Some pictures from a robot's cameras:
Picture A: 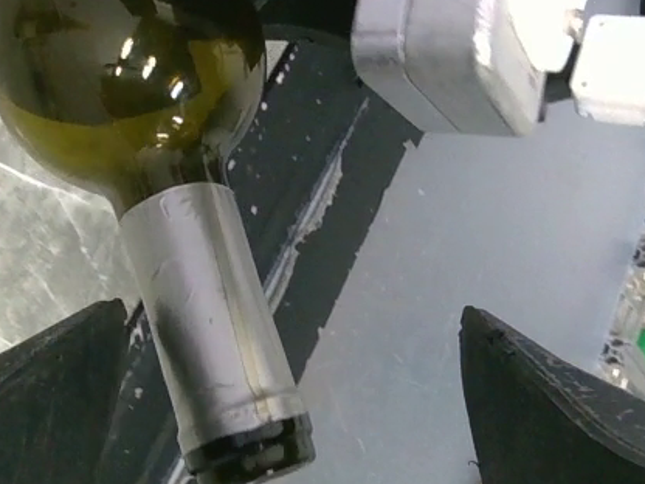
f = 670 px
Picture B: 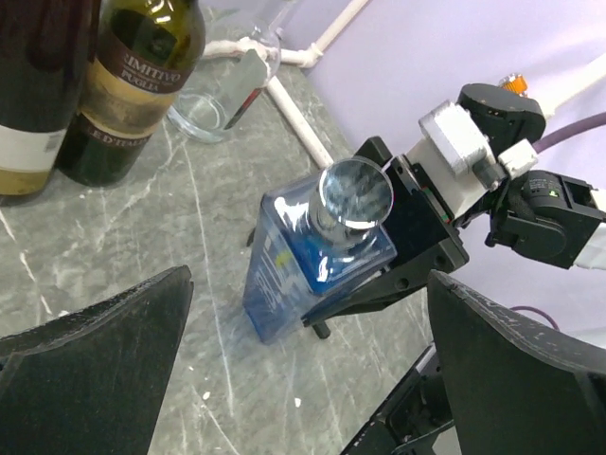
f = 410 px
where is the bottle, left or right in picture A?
Left.
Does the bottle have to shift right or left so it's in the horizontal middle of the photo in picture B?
Right.
